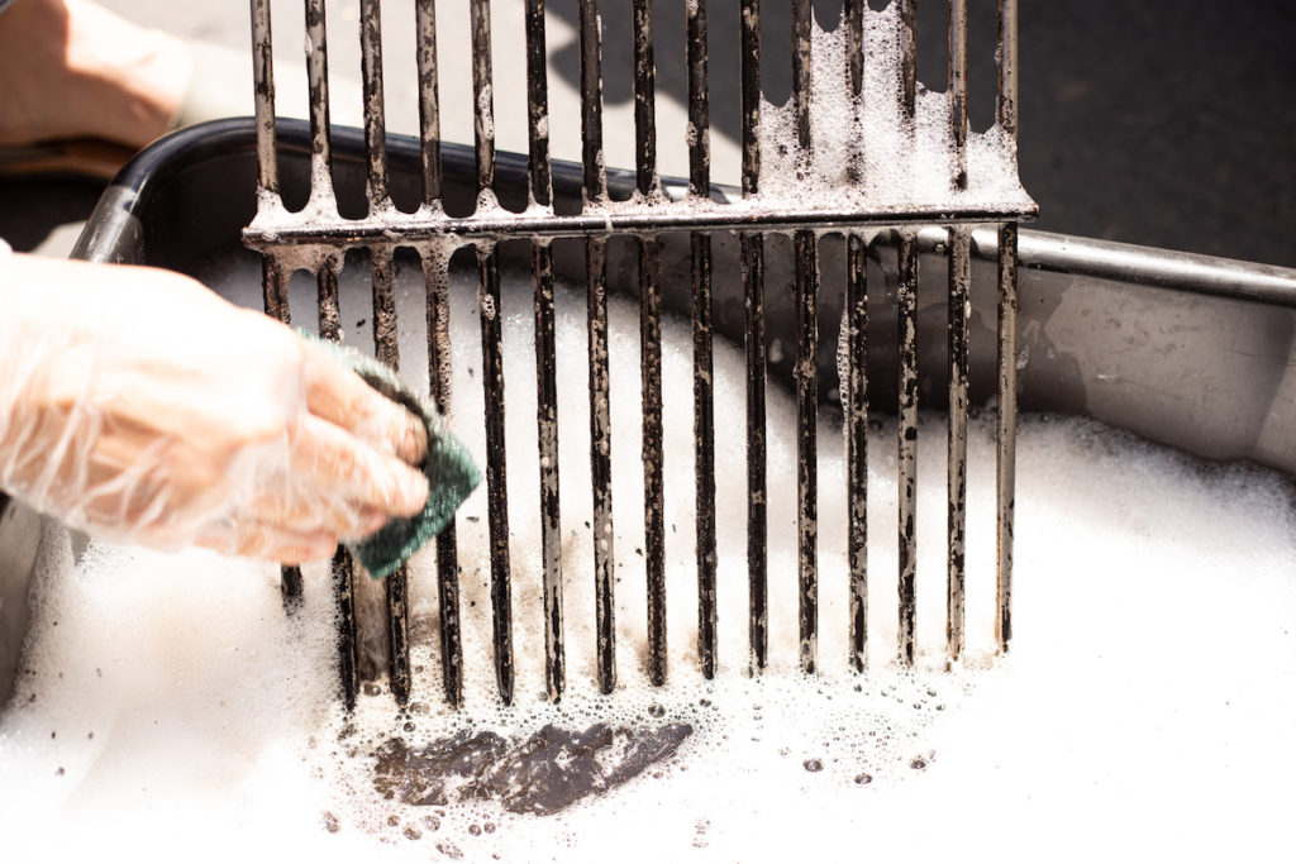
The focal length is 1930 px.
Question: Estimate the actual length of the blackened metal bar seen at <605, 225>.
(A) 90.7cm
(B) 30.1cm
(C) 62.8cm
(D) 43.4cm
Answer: (B) 30.1cm

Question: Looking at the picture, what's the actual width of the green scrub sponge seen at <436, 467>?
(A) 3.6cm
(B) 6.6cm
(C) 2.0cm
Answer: (B) 6.6cm

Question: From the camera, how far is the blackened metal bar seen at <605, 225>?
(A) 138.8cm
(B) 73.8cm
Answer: (B) 73.8cm

